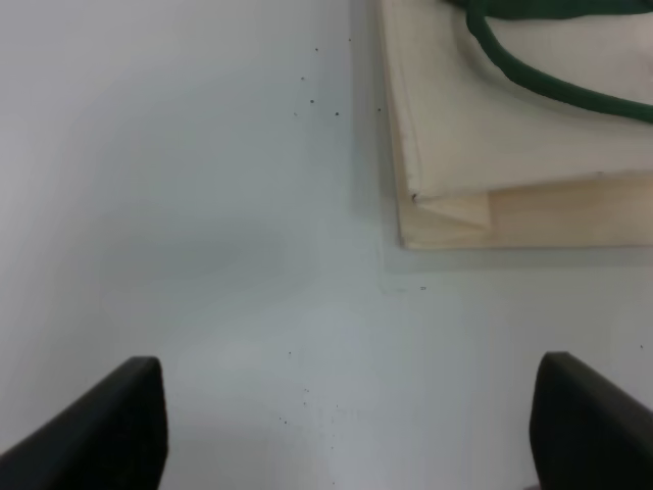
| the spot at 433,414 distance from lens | 36 centimetres |
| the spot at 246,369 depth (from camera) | 37 centimetres |
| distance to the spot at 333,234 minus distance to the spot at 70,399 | 6 centimetres |
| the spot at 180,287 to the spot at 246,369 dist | 7 centimetres |
